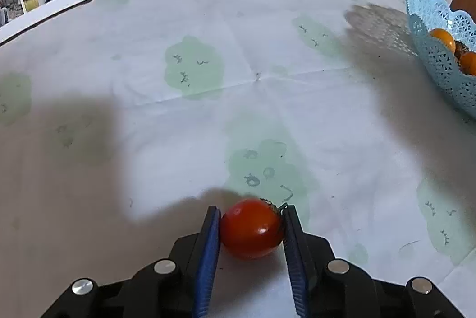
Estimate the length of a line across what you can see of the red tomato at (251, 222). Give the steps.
Actual span ≈ 2.5 cm
Edge pixels: (251, 198), (251, 258)
Span in the image = 258 - 198 = 60 px
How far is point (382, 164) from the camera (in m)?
0.16
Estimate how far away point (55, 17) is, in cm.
22.4
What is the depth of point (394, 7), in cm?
34.0
